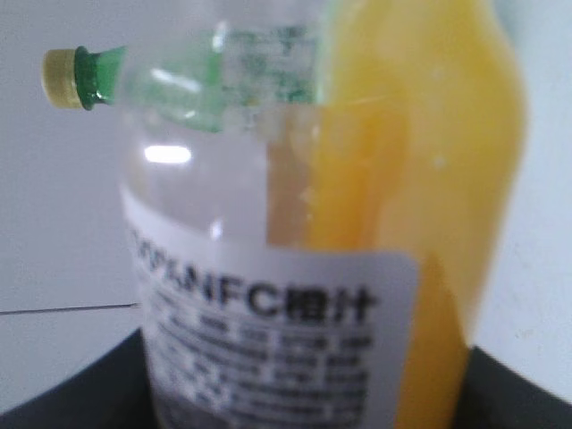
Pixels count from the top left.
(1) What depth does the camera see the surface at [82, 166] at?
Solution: roughly 14.3 in
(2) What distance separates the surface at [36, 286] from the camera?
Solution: roughly 14.6 in
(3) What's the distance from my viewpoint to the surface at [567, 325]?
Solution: roughly 7.5 in
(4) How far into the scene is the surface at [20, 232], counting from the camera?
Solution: roughly 14.4 in
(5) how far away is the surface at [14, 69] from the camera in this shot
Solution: roughly 13.8 in
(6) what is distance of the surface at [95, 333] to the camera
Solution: roughly 15.1 in
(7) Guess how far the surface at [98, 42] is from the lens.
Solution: roughly 14.0 in
